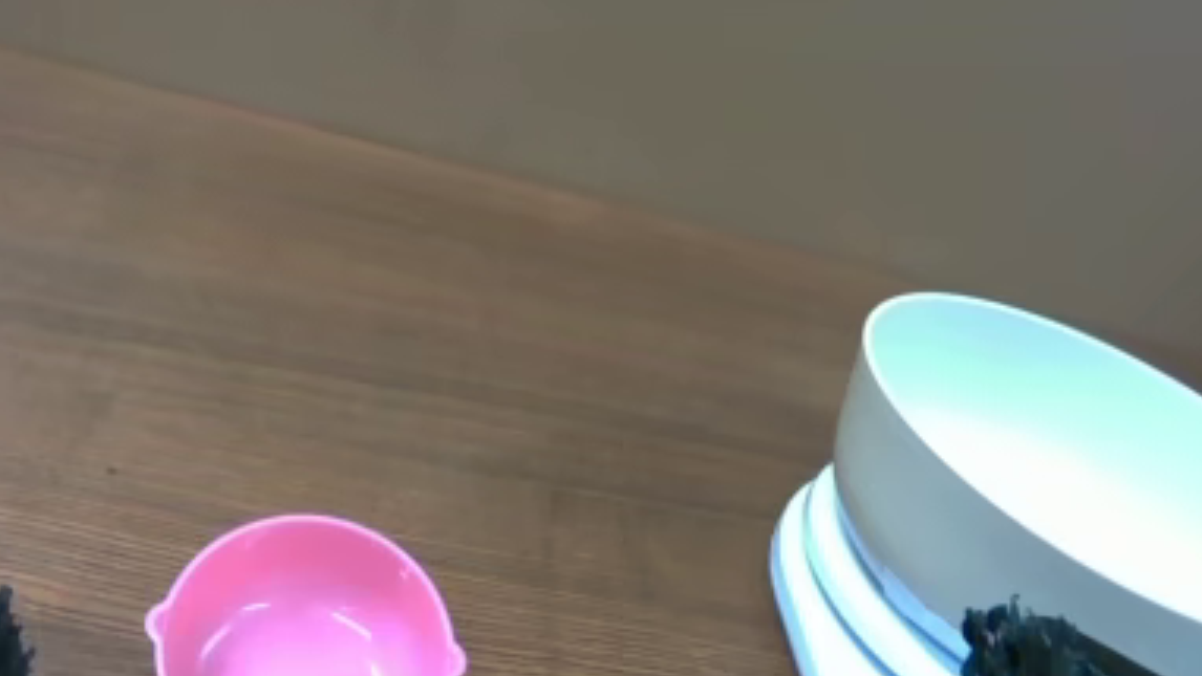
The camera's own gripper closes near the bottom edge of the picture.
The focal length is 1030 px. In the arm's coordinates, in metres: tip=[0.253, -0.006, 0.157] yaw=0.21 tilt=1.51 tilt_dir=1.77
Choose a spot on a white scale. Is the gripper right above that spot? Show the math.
White scale: pixel (854, 671)
Spot straight below the gripper: below the image
Offset right in the image ≈ 0.149 m
Offset up in the image ≈ 0.153 m
Image right, in the arm's axes = (cos(yaw), sin(yaw)) = (cos(0.21), sin(0.21)) = (0.978, 0.208)
Image up, in the arm's axes = (-sin(yaw), cos(yaw)) = (-0.208, 0.978)
Move = offset right × image right + offset up × image up = 0.149 × (0.978, 0.208) + 0.153 × (-0.208, 0.978) = (0.114, 0.181) m
Target = tip + move = (0.253, -0.006) + (0.114, 0.181) = (0.367, 0.175) m
Distance to move = √(0.114² + 0.181²) = 0.214 m
Lined up (within 0.02 m)? 0.214 ≥ 0.02, so no
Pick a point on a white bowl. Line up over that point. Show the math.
White bowl: pixel (1106, 501)
Spot straight below the gripper: below the image
Offset right in the image ≈ 0.262 m
Offset up in the image ≈ 0.232 m
Image right, in the arm's axes = (cos(yaw), sin(yaw)) = (cos(0.21), sin(0.21)) = (0.978, 0.208)
Image up, in the arm's axes = (-sin(yaw), cos(yaw)) = (-0.208, 0.978)
Move = offset right × image right + offset up × image up = 0.262 × (0.978, 0.208) + 0.232 × (-0.208, 0.978) = (0.208, 0.281) m
Target = tip + move = (0.253, -0.006) + (0.208, 0.281) = (0.461, 0.275) m
Distance to move = √(0.208² + 0.281²) = 0.350 m
Lined up to begin with (within 0.02 m)? 0.350 ≥ 0.02, so no
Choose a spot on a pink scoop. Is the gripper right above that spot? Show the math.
Pink scoop: pixel (303, 668)
Spot straight below the gripper: below the image
Offset right in the image ≈ -0.017 m
Offset up in the image ≈ 0.124 m
Image right, in the arm's axes = (cos(yaw), sin(yaw)) = (cos(0.21), sin(0.21)) = (0.978, 0.208)
Image up, in the arm's axes = (-sin(yaw), cos(yaw)) = (-0.208, 0.978)
Move = offset right × image right + offset up × image up = -0.017 × (0.978, 0.208) + 0.124 × (-0.208, 0.978) = (-0.042, 0.118) m
Target = tip + move = (0.253, -0.006) + (-0.042, 0.118) = (0.211, 0.112) m
Distance to move = √((-0.042)² + 0.118²) = 0.125 m
Lined up (within 0.02 m)? 0.125 ≥ 0.02, so no
